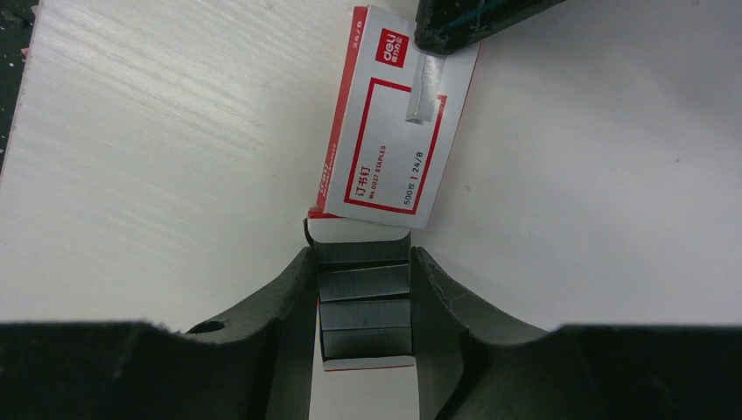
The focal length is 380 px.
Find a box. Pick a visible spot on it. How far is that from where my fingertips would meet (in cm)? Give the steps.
Where the fingertips would meet: pixel (365, 253), depth ≈ 15.0 cm
Box: pixel (402, 85), depth ≈ 12.1 cm
Ahead = object depth − fingertip depth = 12.1 − 15.0 = -2.9 cm
Right of the fingertips ≈ 1.2 cm
Down from the fingertips ≈ -5.7 cm
Distance = √(ahead² + right² + down²) = √((-2.9)² + 1.2² + (-5.7)²) = 6.5 cm
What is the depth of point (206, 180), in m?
0.137
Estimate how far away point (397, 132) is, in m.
0.127
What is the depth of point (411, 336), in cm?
14.9
